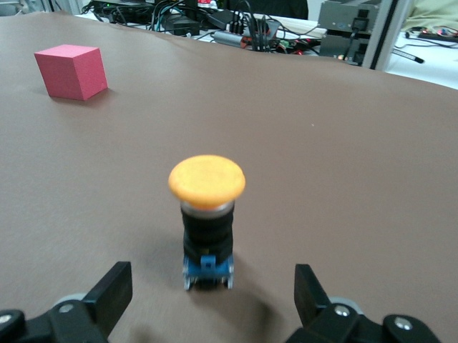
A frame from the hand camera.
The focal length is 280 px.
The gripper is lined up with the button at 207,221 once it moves 0.1 centimetres to the left and 4.1 centimetres up.
